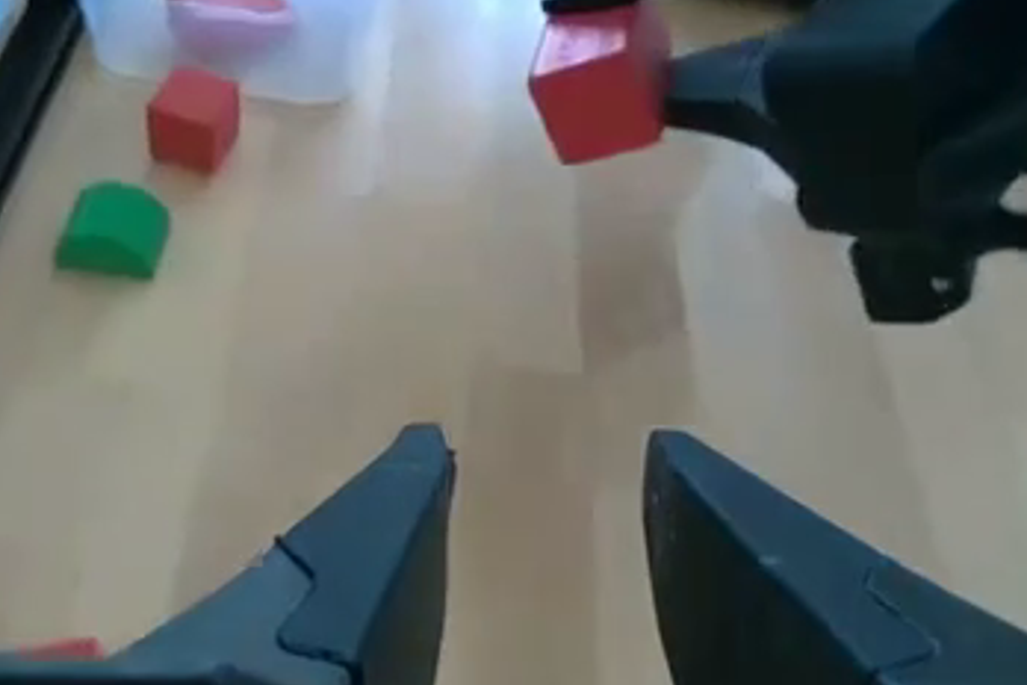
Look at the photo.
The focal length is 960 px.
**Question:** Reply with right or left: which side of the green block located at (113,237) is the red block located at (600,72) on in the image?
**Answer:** Right.

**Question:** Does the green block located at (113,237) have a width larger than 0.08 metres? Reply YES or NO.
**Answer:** NO.

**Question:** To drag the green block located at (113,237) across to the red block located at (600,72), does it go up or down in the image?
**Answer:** Up.

